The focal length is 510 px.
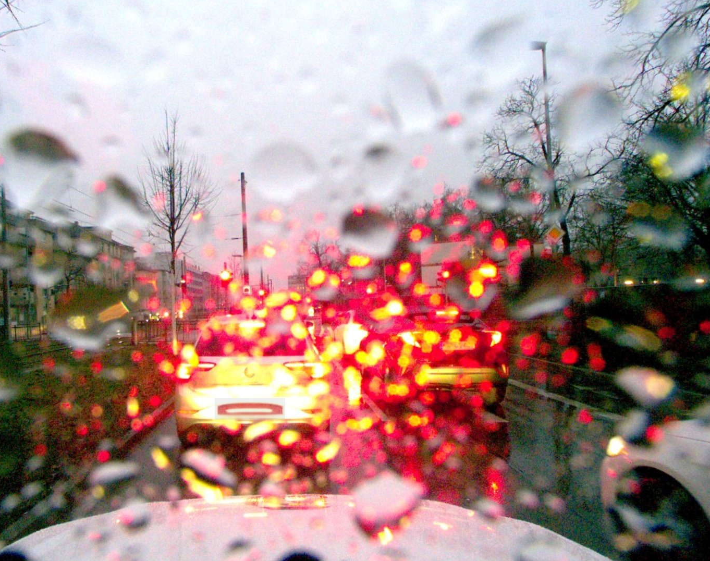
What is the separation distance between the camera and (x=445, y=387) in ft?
24.6

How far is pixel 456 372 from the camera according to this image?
7534 mm

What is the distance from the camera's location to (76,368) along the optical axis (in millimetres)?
11368

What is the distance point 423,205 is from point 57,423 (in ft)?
19.0

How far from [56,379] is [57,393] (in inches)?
78.7

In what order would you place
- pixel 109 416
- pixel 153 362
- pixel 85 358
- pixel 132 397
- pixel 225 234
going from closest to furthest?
pixel 109 416
pixel 132 397
pixel 153 362
pixel 85 358
pixel 225 234

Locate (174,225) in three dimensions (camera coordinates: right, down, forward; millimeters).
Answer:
(-5215, -1552, 13958)

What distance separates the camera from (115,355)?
14.7 m

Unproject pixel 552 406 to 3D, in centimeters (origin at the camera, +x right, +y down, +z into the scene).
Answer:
(285, 187, 795)

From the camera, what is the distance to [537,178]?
1515cm

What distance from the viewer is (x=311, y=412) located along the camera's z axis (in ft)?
16.9

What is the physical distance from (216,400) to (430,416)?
355cm

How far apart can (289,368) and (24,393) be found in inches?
227

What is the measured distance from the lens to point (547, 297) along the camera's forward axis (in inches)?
1803

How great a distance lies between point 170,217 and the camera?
13844 mm

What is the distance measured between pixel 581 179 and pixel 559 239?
173 inches

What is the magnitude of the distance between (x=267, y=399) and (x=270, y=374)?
0.26m

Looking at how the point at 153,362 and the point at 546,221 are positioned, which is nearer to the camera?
the point at 153,362

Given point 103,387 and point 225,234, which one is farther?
point 225,234

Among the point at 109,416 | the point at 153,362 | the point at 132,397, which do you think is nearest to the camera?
the point at 109,416

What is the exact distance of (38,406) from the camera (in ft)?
22.5

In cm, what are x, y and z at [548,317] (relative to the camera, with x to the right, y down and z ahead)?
(530, 105, 1524)

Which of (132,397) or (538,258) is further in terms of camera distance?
(538,258)
